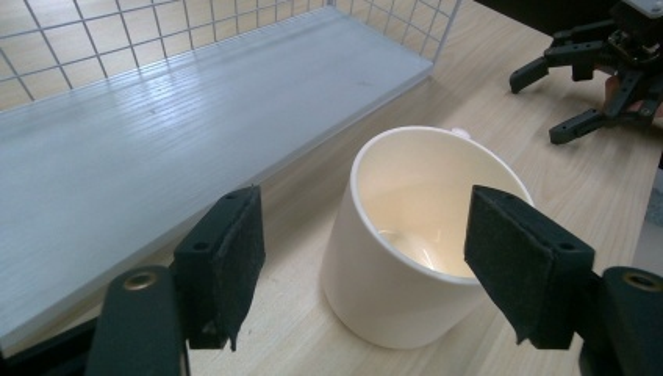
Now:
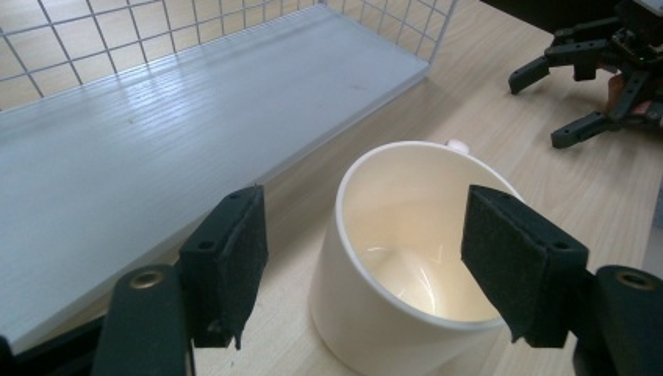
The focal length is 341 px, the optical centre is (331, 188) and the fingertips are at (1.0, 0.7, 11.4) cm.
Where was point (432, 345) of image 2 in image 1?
[438, 305]
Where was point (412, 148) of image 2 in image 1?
[418, 132]
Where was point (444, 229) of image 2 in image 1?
[448, 211]
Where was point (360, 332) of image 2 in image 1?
[371, 298]
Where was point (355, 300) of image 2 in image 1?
[369, 271]
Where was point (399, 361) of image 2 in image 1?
[407, 326]
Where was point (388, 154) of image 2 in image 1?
[397, 137]
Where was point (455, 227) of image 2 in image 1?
[459, 212]
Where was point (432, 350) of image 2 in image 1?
[438, 311]
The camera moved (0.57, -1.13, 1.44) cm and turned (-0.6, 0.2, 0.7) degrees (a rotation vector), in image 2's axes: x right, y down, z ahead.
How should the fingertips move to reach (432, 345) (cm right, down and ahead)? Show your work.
In image 1: (438, 305)
Lens distortion: small
Corrected for the turn = (438, 305) rotated by (0.6, -0.2, -0.7) degrees = (438, 300)
Shift in y = 300 − 345 = -45 px
Pixels from centre = 300 − 188 = 112 px
Depth = (focal length × move down − pixels from centre × move ahead) ÷ shift = (341 × (-1.13) − 112 × 1.44) ÷ (-45) = (-385.33 − 161.28) ÷ (-45) = -546.61 ÷ (-45) = 12.1 cm
Right of the camera = (x − centre x) × depth ÷ focal length = (432 − 331) × 12.1 ÷ 341 = 3.6 cm
Down from the camera = (y − centre y) × depth ÷ focal length = (345 − 188) × 12.1 ÷ 341 = 5.6 cm
From the fingertips = (right, down, depth) − fingertips = (3.6, 5.6, 12.1) − (1.0, 0.7, 11.4) = (2.6, 4.9, 0.7) cm
Between the fingers? no
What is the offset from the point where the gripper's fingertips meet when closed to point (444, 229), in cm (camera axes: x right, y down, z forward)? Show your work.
In image 1: (448, 211)
Lens distortion: small
Corrected for the turn = (448, 211) rotated by (0.6, -0.2, -0.7) degrees = (447, 206)
Shift in y = 206 − 229 = -23 px
Pixels from centre = 206 − 188 = 18 px
Depth = (focal length × move down − pixels from centre × move ahead) ÷ shift = (341 × (-1.13) − 18 × 1.44) ÷ (-23) = (-385.33 − 25.92) ÷ (-23) = -411.25 ÷ (-23) = 17.9 cm
Right of the camera = (x − centre x) × depth ÷ focal length = (444 − 331) × 17.9 ÷ 341 = 5.9 cm
Down from the camera = (y − centre y) × depth ÷ focal length = (229 − 188) × 17.9 ÷ 341 = 2.2 cm
From the fingertips = (right, down, depth) − fingertips = (5.9, 2.2, 17.9) − (1.0, 0.7, 11.4) = (4.9, 1.5, 6.5) cm
Between the fingers? no
